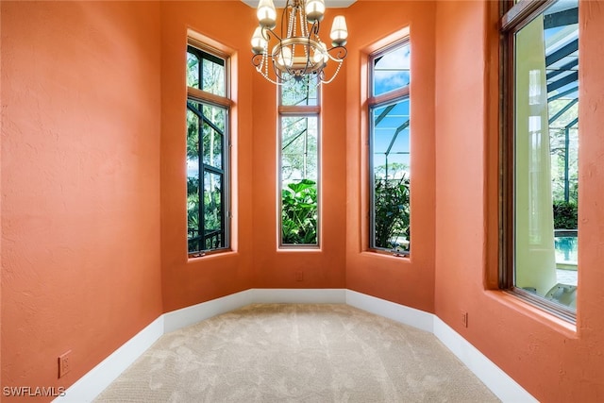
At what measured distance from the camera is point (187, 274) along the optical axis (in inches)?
116

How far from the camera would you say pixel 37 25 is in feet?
5.14

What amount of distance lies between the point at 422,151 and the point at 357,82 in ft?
4.02

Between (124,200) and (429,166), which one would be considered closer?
(124,200)

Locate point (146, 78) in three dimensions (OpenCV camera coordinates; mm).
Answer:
(-1389, -1098, 2562)

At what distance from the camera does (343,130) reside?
3.56 m

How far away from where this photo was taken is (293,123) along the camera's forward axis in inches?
149

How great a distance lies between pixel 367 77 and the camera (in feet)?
11.5

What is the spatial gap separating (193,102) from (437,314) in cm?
333

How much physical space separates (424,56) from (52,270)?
3439mm

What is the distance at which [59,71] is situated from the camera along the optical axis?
5.59 ft

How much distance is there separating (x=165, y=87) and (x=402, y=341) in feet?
10.8

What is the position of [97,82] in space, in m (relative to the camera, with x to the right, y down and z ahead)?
(-1.43, -0.83, 2.01)

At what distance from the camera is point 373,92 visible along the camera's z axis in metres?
3.49

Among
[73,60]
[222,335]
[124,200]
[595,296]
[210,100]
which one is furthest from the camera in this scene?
[210,100]

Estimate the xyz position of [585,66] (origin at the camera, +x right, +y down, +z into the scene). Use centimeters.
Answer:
(138, -65, 139)

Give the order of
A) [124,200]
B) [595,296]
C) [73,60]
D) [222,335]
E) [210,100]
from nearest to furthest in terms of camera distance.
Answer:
[595,296] → [73,60] → [124,200] → [222,335] → [210,100]

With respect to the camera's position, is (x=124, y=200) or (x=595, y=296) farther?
(x=124, y=200)

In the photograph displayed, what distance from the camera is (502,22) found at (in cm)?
207

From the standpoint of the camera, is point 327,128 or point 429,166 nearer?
point 429,166

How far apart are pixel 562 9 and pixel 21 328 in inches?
136

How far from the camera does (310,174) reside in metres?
3.78

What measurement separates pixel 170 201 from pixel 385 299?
2.50m
